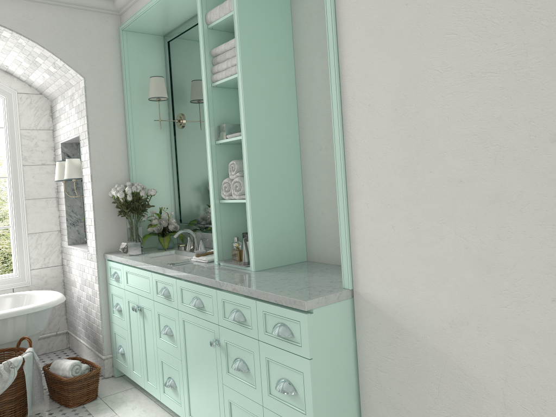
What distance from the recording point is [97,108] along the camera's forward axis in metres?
4.42

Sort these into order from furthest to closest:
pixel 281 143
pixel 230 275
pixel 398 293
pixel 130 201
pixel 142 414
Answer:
pixel 130 201
pixel 142 414
pixel 281 143
pixel 230 275
pixel 398 293

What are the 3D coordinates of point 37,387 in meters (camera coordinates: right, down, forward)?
(-1.93, 1.60, 3.87)

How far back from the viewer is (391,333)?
2.22 m

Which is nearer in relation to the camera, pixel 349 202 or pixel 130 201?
pixel 349 202

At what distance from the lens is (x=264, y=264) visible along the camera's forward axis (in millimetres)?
3067

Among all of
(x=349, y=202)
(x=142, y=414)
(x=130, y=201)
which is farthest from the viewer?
(x=130, y=201)

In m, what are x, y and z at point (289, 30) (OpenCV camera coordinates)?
(0.08, -1.07, 3.25)

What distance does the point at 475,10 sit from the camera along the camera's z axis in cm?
180

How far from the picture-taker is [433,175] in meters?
1.99

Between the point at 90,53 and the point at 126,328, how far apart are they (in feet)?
8.15

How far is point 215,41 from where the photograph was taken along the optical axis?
3.42 meters

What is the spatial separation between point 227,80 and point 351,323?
1.77m

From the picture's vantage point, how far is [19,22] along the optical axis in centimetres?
405

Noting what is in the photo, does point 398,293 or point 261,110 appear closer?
point 398,293

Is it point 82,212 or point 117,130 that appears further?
point 82,212

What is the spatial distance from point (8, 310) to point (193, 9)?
118 inches

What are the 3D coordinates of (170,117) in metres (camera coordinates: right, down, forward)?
(-1.06, -0.70, 4.76)

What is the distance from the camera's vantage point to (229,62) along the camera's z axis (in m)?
3.18

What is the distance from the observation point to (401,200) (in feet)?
6.97

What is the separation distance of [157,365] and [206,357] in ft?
2.62

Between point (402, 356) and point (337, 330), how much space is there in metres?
0.32

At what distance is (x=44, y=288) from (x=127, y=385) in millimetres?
1694
